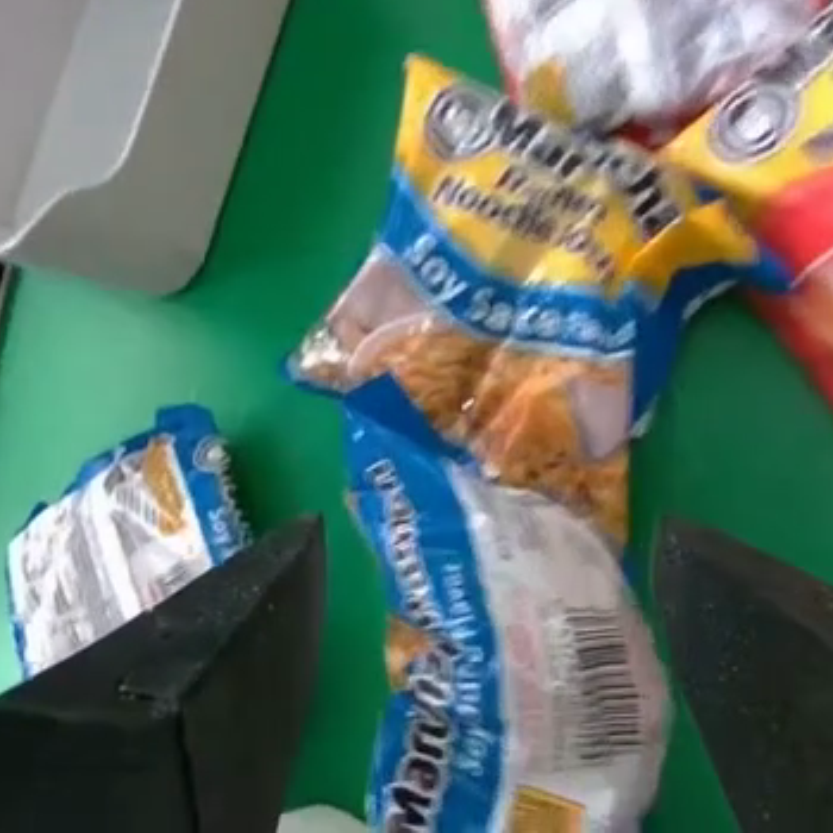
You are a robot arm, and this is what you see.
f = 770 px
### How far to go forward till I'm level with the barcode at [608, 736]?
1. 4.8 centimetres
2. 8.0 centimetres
1.

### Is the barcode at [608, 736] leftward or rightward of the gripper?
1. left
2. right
2.

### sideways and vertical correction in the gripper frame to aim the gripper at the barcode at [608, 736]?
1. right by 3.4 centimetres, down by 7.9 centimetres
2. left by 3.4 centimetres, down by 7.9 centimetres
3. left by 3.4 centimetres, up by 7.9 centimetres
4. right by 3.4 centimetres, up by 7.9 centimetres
1.

